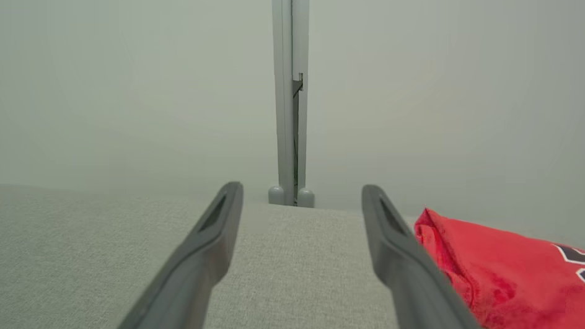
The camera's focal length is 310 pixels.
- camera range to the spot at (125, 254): 315mm.
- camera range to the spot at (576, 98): 518mm.
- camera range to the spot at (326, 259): 309mm.
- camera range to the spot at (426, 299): 64mm.
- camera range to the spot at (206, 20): 601mm.
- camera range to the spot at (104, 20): 643mm.
